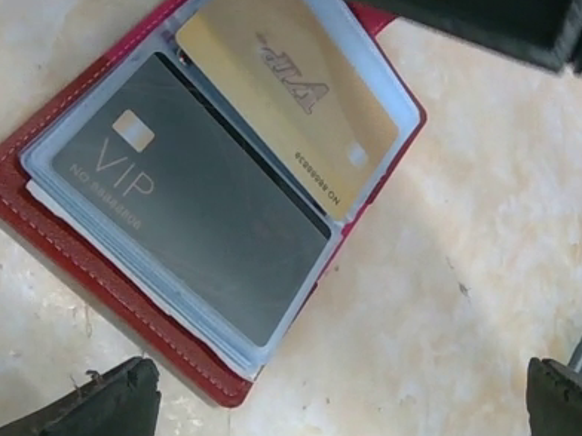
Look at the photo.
If the dark card located at (161, 165) and the gold card located at (253, 39) were packed into a tray keeping their left-to-right order from the photo, which end would the gold card located at (253, 39) go in, right or left? Right
With a dark bar growing down from the image's top, would the dark card located at (161, 165) stay uncovered longer than the gold card located at (253, 39)? Yes
If the gold card located at (253, 39) and the dark card located at (161, 165) were packed into a tray keeping their left-to-right order from the photo, which end would the dark card located at (161, 165) go in, left or right? Left
